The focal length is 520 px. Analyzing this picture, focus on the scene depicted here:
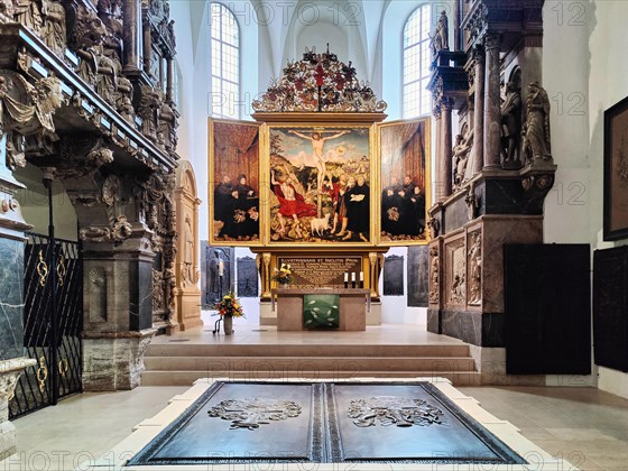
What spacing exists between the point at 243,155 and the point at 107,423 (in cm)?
1035

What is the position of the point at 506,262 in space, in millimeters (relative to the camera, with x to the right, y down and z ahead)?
(3386, 483, 9080)

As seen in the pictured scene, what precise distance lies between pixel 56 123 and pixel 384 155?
1052 centimetres

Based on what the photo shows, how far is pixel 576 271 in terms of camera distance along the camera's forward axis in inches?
352

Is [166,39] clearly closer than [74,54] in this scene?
No

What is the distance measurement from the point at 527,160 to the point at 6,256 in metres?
8.10

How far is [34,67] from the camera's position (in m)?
5.29

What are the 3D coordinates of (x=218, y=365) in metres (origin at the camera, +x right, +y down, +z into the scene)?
(-1.74, 2.35, 9.41)

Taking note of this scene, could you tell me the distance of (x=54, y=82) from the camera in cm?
551

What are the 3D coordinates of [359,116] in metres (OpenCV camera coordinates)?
(1.42, -3.73, 16.13)

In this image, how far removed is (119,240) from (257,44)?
53.0 ft

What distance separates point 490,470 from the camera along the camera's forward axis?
3321 millimetres

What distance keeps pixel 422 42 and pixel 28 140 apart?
17.8 m

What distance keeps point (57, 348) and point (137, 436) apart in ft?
16.4

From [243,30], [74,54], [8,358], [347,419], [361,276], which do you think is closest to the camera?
[347,419]

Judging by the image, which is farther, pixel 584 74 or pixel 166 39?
pixel 166 39

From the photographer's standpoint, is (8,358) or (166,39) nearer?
(8,358)

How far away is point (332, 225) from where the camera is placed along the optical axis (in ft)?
52.6

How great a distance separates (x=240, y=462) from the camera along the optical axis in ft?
11.2

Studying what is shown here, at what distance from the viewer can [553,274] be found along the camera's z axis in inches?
354

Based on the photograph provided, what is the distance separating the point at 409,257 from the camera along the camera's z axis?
18.6 meters

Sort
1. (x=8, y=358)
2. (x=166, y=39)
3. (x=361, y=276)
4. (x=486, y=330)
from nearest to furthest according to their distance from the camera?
(x=8, y=358)
(x=486, y=330)
(x=166, y=39)
(x=361, y=276)

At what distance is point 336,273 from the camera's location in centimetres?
1618
